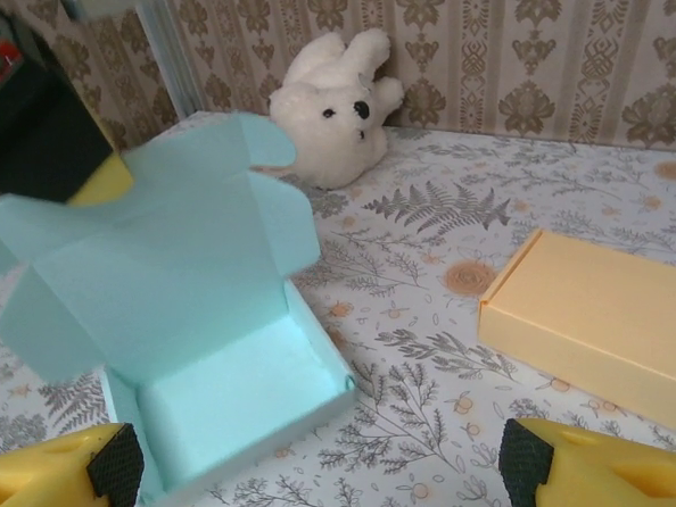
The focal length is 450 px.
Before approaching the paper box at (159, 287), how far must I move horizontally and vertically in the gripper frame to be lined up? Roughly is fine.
Left by 105 mm; down by 64 mm.

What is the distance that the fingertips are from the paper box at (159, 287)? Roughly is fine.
234 mm.

